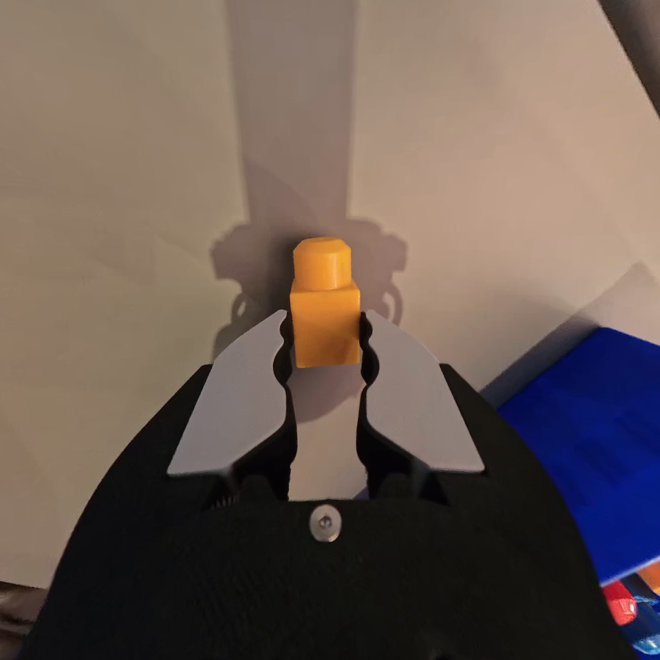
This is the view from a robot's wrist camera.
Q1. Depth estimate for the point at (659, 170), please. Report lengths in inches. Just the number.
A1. 5.6

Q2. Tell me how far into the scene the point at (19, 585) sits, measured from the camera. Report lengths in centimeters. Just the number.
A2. 28.6

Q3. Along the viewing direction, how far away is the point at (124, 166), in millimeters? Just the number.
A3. 123

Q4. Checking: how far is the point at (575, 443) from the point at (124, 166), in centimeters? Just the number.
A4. 27.0

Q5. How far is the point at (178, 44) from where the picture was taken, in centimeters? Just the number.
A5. 10.7

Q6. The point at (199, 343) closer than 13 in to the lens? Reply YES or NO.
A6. YES.

